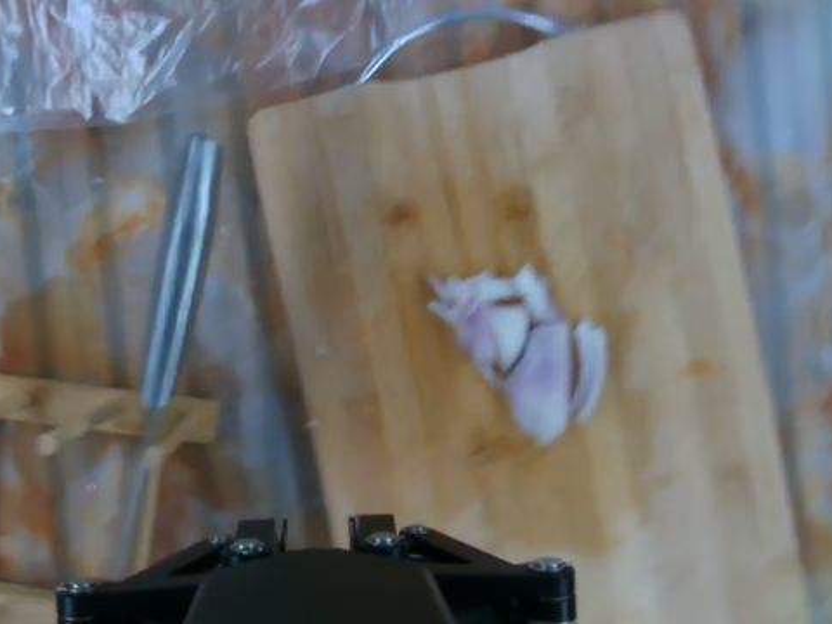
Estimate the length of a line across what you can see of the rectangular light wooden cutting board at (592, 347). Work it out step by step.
True span ≈ 23.5 cm
Edge pixels: (310, 408), (749, 314)
Apparent span = √((749 − 310)² + (408 − 314)²) = 449 px
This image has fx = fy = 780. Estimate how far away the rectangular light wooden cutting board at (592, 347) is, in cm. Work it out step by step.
Depth = focal length × true span ÷ apparent span = 780 × 23.5 ÷ 449 = 40.8 cm
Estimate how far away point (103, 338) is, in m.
0.43
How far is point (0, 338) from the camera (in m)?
0.43
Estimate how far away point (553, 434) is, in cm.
40.5
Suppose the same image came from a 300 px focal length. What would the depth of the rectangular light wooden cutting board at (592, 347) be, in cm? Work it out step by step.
Depth = focal length × true span ÷ apparent span = 300 × 23.5 ÷ 449 = 15.7 cm
